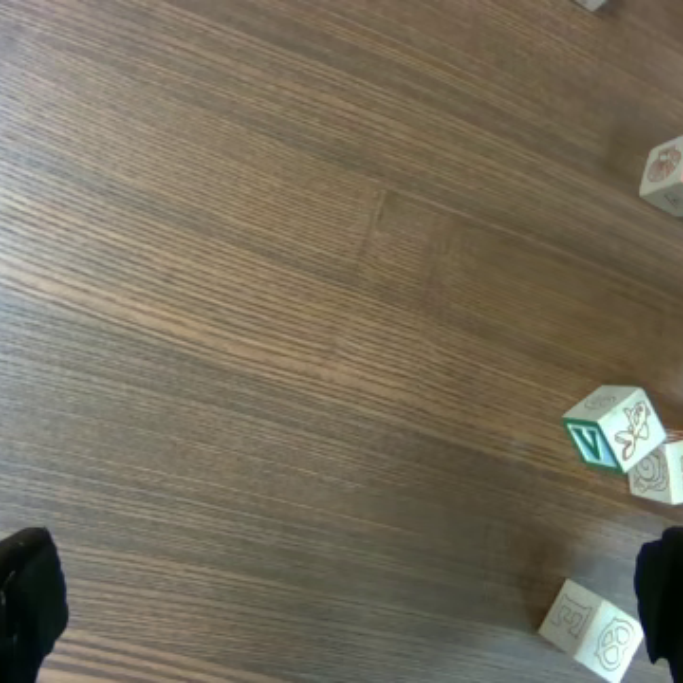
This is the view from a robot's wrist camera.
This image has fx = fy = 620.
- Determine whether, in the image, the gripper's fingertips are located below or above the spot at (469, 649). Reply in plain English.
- The gripper's fingertips appear above the spot at (469, 649) in the image.
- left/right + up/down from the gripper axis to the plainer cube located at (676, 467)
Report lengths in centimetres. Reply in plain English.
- The sideways and vertical offset from the gripper's axis to the plainer cube located at (676, 467) is 15.2 cm right and 11.0 cm down.
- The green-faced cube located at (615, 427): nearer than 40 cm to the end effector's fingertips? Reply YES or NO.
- YES.
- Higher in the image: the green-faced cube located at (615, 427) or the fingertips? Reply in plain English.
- In the image, the green-faced cube located at (615, 427) appears higher than the fingertips.
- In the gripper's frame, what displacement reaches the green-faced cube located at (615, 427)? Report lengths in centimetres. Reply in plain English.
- Move the gripper 11.9 cm right, 8.8 cm down and 16.7 cm forward.
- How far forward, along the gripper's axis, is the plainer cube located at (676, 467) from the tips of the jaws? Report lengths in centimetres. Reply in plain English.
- About 16.7 cm.
